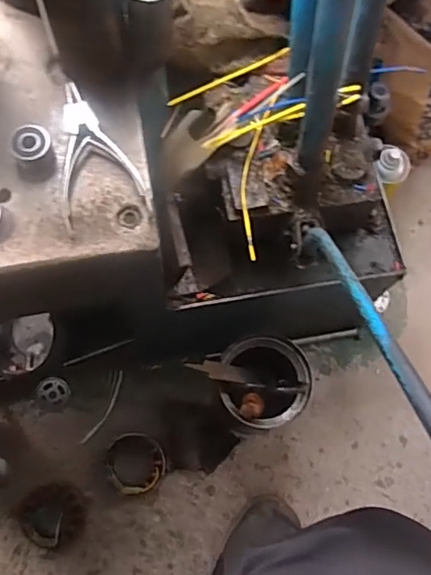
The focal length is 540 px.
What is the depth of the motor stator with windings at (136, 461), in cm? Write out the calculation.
Edges: (135, 432), (135, 497)
Physical size across the line of sight ≈ 9.3 cm
Size in pixels = 497 − 432 = 65 px
Depth = focal length × physical size / size in pixels = 540 × 9.3 / 65 = 77.3 cm
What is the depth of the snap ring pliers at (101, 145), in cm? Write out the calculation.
Edges: (67, 81), (150, 213)
Physical size across the line of sight ≈ 12.7 cm
Size in pixels = √((150 − 67)² + (213 − 81)²) = 156 px
Depth = focal length × physical size / size in pixels = 540 × 12.7 / 156 = 44.0 cm
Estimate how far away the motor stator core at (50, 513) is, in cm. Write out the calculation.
Edges: (14, 517), (86, 517)
Physical size across the line of sight ≈ 10.2 cm
Size in pixels = 86 − 14 = 72 px
Depth = focal length × physical size / size in pixels = 540 × 10.2 / 72 = 76.5 cm
